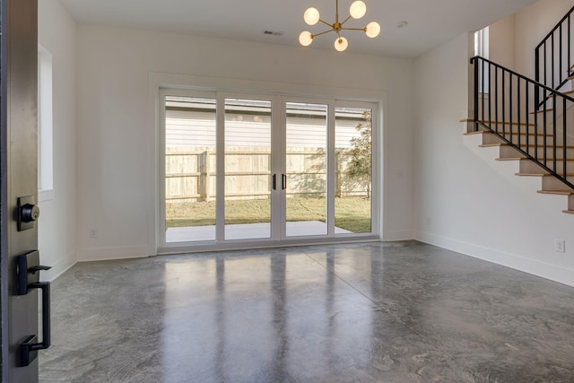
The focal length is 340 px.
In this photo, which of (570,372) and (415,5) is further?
(415,5)

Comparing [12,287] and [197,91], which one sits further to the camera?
[197,91]

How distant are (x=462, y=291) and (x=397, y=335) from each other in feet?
4.28

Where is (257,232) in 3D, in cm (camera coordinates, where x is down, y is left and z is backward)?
(65, 46, -538)

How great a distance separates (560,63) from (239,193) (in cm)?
527

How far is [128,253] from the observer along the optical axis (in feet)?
15.5

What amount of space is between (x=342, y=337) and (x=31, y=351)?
1.99m

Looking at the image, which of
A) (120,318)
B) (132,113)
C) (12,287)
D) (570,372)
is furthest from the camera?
(132,113)

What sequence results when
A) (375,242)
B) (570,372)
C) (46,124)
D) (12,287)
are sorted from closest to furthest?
(12,287)
(570,372)
(46,124)
(375,242)

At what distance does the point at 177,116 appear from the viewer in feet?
16.4

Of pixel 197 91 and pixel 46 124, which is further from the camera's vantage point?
pixel 197 91

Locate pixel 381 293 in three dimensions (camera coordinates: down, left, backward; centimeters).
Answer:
(99, -91, -328)

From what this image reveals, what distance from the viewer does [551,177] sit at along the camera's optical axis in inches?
153

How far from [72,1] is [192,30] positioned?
4.64 feet

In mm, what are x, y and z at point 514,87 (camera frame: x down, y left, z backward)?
(-1756, -3837, -5727)

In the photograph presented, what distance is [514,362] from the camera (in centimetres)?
208

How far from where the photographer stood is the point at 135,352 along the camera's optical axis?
2199mm

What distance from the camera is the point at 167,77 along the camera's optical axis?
15.6 feet

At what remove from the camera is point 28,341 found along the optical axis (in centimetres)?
80

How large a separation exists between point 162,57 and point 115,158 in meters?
1.55

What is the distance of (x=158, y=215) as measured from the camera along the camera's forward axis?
4.92 metres

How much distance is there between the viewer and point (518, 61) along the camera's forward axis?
5.91 meters

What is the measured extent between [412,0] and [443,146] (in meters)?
2.28
